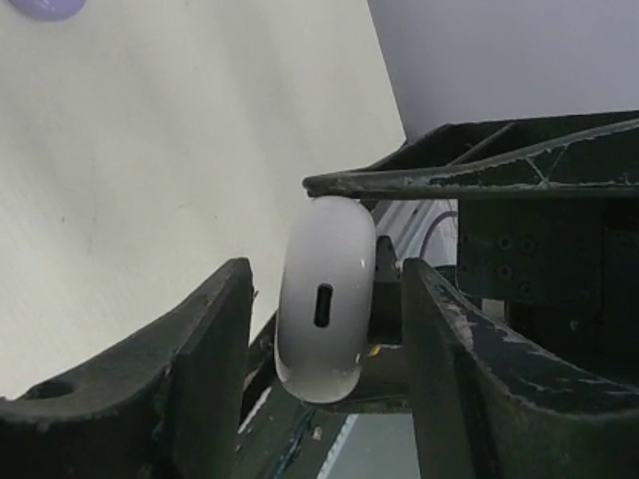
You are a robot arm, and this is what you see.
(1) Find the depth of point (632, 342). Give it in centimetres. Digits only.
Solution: 17.6
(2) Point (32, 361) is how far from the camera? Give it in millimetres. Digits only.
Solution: 329
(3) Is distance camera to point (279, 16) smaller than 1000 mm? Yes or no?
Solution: Yes
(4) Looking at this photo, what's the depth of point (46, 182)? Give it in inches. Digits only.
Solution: 13.2
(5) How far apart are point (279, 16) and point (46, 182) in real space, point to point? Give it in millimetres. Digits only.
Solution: 283
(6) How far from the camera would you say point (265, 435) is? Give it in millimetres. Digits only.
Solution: 495
